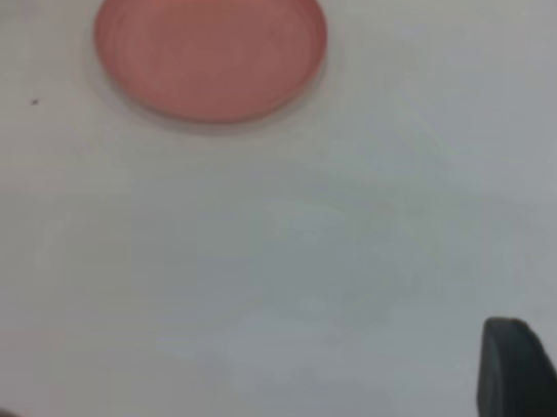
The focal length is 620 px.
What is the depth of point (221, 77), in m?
0.551
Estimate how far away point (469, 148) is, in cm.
53.4
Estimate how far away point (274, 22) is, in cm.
58.9
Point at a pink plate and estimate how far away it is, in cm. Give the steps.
Position in the image: (210, 38)
Endpoints: (94, 40), (325, 40)
Apparent span = 325 - 94 = 231 px
Real span ≈ 20.4 cm
Depth = focal length × real span / apparent span = 620 × 20.4 / 231 = 54.8 cm
